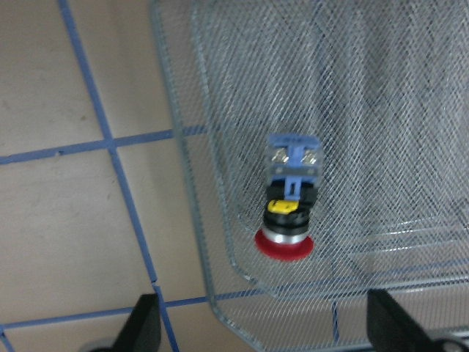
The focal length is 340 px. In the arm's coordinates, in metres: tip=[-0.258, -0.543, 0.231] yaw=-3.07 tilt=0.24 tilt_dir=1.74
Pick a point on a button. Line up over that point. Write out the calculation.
Button: pixel (289, 199)
Going straight down, the gripper lands at: (241, 155)
Offset right in the image ≈ 0.037 m
Offset up in the image ≈ -0.010 m
Image right, in the arm's axes = (cos(yaw), sin(yaw)) = (cos(-3.07), sin(-3.07)) = (-0.997, -0.072)
Image up, in the arm's axes = (-sin(yaw), cos(yaw)) = (0.072, -0.997)
Move = offset right × image right + offset up × image up = 0.037 × (-0.997, -0.072) + (-0.010) × (0.072, -0.997) = (-0.038, 0.007) m
Target = tip + move = (-0.258, -0.543) + (-0.038, 0.007) = (-0.296, -0.536) m
Length of the move = √((-0.038)² + 0.007²) = 0.039 m
Lined up before moving (within 0.02 m)? 0.039 ≥ 0.02, so no
